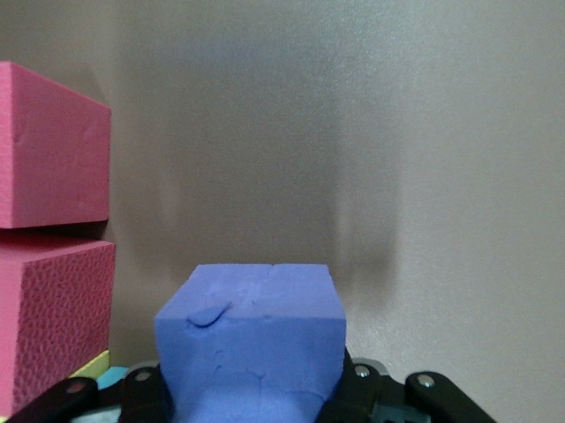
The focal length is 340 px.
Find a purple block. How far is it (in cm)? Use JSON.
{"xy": [250, 334], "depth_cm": 10.7}
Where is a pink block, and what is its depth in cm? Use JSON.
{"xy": [54, 128], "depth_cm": 14.1}
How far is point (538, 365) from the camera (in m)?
0.165
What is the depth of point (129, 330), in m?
0.186
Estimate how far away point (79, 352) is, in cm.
16.3
